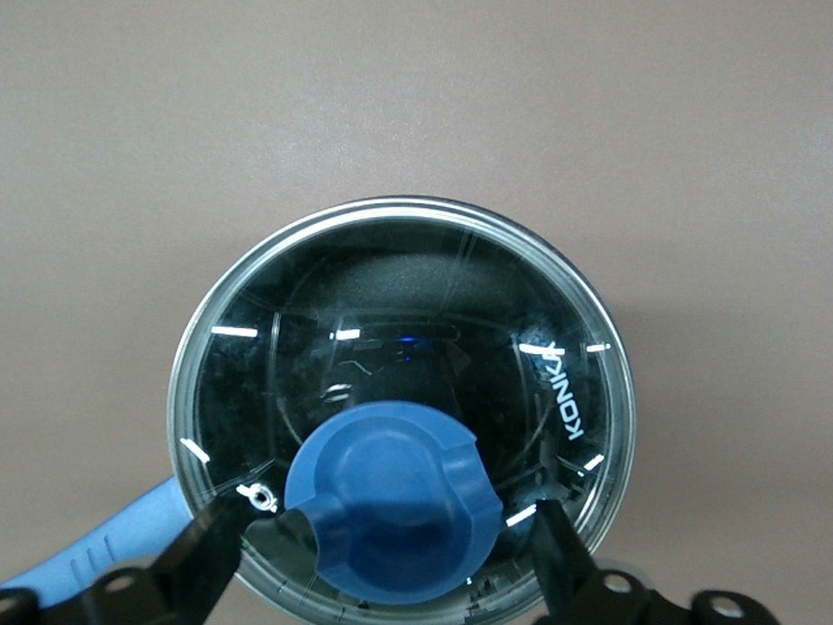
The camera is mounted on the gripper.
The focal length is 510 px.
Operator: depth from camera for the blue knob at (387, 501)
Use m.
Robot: 0.14
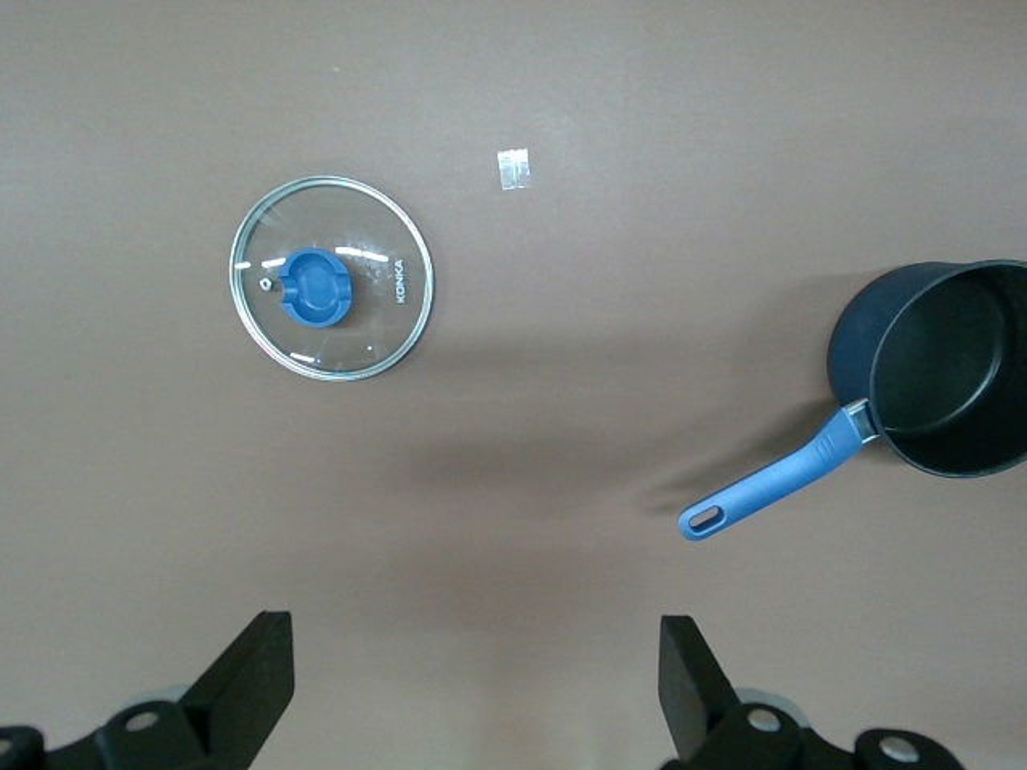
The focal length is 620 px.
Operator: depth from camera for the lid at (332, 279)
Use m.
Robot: 0.48
